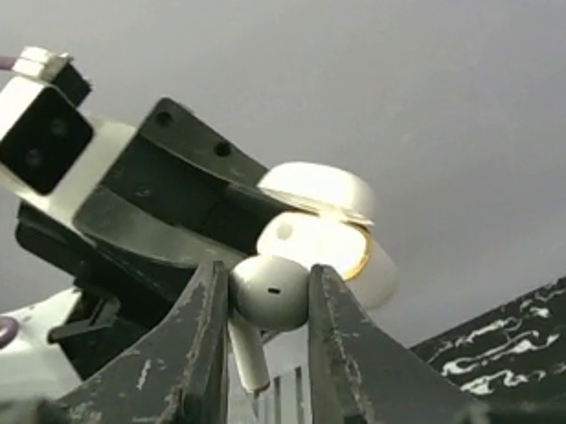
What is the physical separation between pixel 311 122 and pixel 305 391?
1.054 ft

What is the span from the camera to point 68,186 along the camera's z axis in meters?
0.328

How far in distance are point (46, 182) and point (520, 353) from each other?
1.812ft

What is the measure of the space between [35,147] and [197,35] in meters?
0.416

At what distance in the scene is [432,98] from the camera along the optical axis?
73.6cm

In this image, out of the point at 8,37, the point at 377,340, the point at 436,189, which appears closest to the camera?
the point at 377,340

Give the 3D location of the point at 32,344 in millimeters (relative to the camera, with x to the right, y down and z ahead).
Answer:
(-157, 82, 451)

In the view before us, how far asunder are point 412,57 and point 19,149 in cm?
49.0

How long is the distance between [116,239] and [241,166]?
0.061 m

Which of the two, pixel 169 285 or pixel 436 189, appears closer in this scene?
pixel 169 285

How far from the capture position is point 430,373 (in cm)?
8.8

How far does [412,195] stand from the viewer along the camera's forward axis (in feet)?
2.585

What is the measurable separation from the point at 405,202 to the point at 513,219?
124mm

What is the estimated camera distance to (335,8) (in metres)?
0.692

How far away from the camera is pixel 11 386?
470 millimetres

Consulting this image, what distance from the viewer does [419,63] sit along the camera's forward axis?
71.9 cm

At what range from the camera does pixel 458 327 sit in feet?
2.641

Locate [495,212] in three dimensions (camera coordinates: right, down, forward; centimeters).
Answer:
(23.4, 0.0, 79.7)

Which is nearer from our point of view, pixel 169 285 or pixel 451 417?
pixel 451 417

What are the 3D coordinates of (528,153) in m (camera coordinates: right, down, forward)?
(0.261, -0.063, 0.765)

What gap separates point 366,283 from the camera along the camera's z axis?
9.60 inches

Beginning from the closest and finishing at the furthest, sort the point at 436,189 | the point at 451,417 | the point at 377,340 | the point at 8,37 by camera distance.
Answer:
the point at 451,417 → the point at 377,340 → the point at 8,37 → the point at 436,189

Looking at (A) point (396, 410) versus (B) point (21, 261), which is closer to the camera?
(A) point (396, 410)
